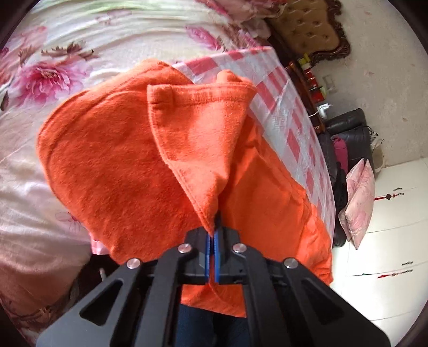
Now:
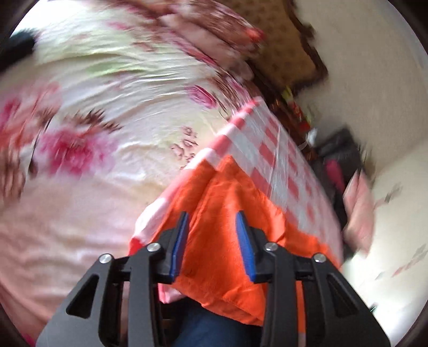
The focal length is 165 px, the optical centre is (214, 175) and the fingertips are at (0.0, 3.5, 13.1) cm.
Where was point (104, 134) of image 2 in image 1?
[80, 63]
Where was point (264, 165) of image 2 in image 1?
[259, 103]
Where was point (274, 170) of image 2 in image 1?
[271, 115]
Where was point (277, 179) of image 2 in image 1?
[274, 125]
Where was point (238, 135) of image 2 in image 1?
[229, 63]
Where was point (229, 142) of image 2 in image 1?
[214, 64]
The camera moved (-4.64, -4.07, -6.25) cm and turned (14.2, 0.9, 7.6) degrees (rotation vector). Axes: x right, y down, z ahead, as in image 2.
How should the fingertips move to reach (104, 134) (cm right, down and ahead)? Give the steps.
In image 1: (80, 63)
Lens distortion: too large to triangulate
Depth ≈ 25.5 cm
Right of the camera ≈ -20.7 cm
Down from the camera ≈ -7.8 cm
Offset = (right, down, depth) - fingertips = (-20.7, -7.8, 25.5) - (0.0, 3.5, 13.1) = (-20.7, -11.3, 12.4) cm
Would closing now pinch that exact spot? no
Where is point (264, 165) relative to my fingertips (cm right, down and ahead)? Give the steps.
In image 1: (259, 103)
Lens distortion: too large to triangulate
Depth ≈ 32.6 cm
Right of the camera ≈ 10.2 cm
Down from the camera ≈ -2.1 cm
Offset = (right, down, depth) - fingertips = (10.2, -2.1, 32.6) - (0.0, 3.5, 13.1) = (10.2, -5.6, 19.5) cm
Would closing now pinch that exact spot? no
